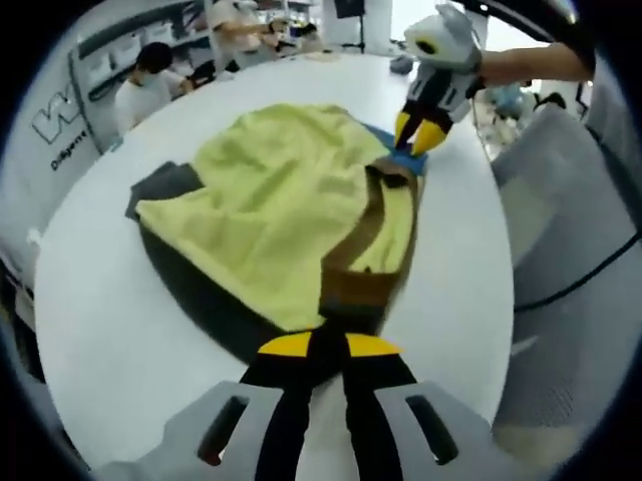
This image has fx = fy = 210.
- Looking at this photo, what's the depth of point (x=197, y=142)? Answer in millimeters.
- 307mm
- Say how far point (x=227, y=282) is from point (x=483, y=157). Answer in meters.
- 0.395m
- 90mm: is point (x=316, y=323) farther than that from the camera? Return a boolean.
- True
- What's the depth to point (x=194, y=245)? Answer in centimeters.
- 13.3cm
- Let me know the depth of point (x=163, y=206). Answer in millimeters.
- 126mm
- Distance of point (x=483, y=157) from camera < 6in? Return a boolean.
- False
